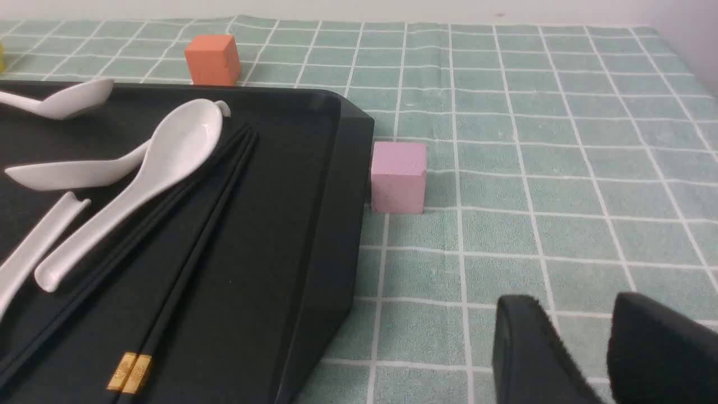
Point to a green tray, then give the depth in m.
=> Not in the image.
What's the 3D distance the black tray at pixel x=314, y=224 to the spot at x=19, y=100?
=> 0.274m.
